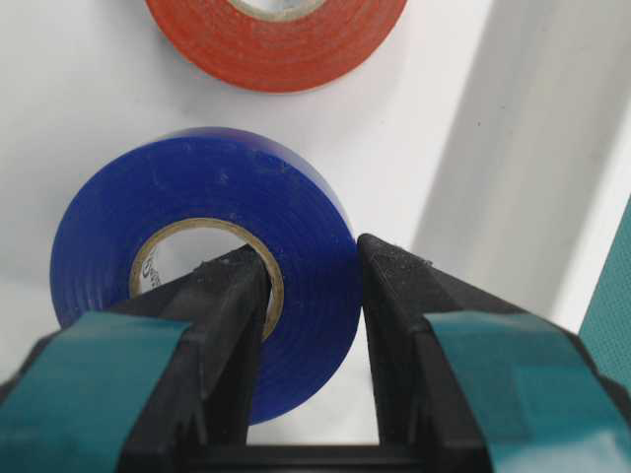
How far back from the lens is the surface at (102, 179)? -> That's 0.122 metres.
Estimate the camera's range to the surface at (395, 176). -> That's 0.200 metres.
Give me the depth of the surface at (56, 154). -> 0.201 metres from the camera.
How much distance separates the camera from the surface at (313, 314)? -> 0.134 metres from the camera.
